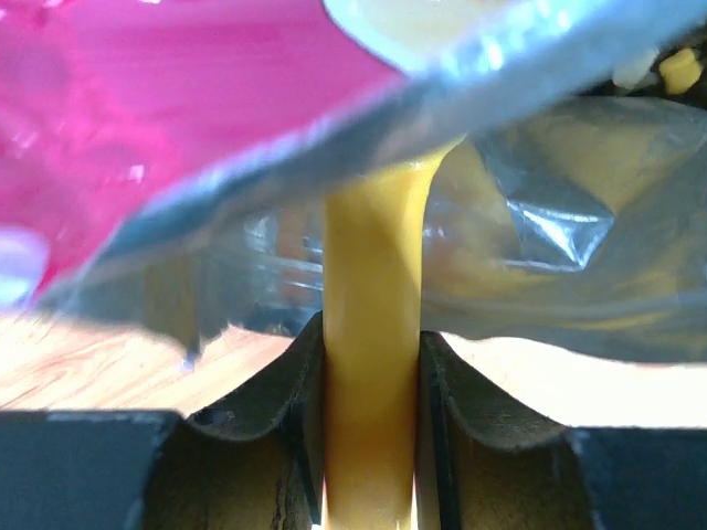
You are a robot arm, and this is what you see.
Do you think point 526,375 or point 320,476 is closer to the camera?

point 320,476

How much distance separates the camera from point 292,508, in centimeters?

7.0

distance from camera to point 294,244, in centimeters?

17.5

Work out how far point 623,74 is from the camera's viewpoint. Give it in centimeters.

13.4

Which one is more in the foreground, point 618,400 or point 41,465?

point 41,465

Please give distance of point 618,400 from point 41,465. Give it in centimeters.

24.5

